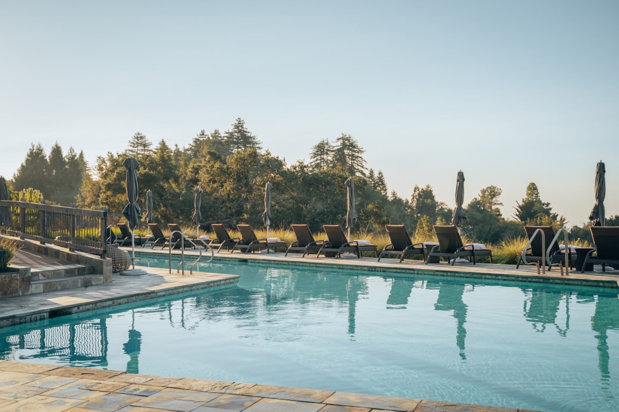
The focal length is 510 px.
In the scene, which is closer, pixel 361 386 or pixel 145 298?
pixel 361 386

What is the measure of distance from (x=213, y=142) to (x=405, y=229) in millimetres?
49922

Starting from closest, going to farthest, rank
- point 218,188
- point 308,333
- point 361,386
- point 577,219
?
point 361,386
point 308,333
point 577,219
point 218,188

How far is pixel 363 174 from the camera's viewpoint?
2416 inches

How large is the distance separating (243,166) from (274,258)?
14335mm

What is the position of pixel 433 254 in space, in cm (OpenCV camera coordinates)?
(284, 110, 1172)

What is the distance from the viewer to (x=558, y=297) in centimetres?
821

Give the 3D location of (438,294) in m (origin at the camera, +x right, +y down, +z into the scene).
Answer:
(2.17, 1.48, 8.62)

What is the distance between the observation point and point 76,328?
6035mm

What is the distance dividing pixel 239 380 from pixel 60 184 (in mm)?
68872

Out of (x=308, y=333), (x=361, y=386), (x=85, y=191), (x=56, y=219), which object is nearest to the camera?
(x=361, y=386)

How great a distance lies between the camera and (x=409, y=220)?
53.8m

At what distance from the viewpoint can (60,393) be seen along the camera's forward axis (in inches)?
122

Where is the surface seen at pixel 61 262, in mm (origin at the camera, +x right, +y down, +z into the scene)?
(-4357, 994, 9031)

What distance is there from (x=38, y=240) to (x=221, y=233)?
6606mm

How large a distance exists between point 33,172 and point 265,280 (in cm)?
6276

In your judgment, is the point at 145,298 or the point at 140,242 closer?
the point at 145,298

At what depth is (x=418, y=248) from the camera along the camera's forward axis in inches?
482

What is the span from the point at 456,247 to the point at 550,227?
215 centimetres

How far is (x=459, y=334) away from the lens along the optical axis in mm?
5727

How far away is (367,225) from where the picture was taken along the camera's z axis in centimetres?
2505

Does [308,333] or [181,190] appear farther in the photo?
[181,190]

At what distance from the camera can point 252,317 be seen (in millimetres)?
6684
